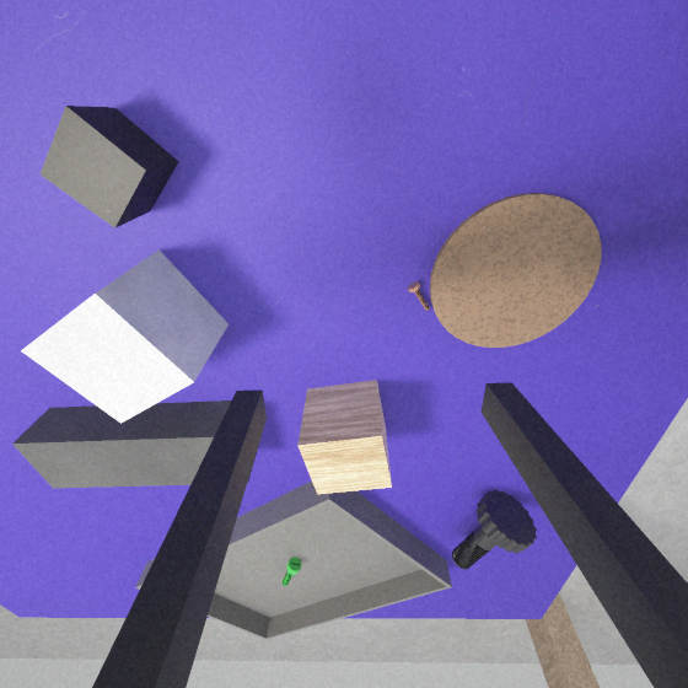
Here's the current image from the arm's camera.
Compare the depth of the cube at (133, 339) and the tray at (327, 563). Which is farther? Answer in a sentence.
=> Seen from the camera, of the cube at (133, 339) and the tray at (327, 563) the further one is the tray.
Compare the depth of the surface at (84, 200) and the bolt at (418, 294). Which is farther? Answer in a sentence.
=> Seen from the camera, of the surface at (84, 200) and the bolt at (418, 294) the further one is the bolt at (418, 294).
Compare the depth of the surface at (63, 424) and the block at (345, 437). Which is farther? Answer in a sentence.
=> Seen from the camera, of the surface at (63, 424) and the block at (345, 437) the further one is the surface at (63, 424).
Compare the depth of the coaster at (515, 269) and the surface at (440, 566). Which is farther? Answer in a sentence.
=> Seen from the camera, of the coaster at (515, 269) and the surface at (440, 566) the further one is the surface at (440, 566).
